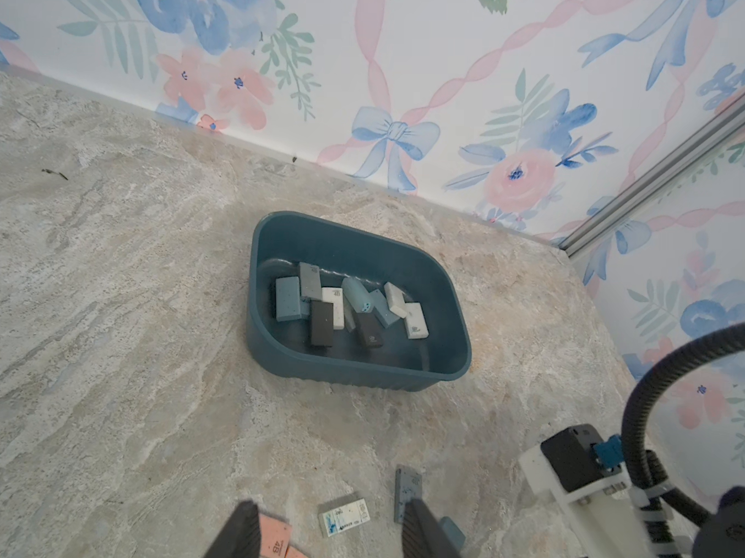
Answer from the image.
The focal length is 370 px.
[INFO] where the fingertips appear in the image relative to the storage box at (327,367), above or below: below
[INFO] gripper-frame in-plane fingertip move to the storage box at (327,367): 1 centimetre left, then 11 centimetres down
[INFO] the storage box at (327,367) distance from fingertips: 23 centimetres
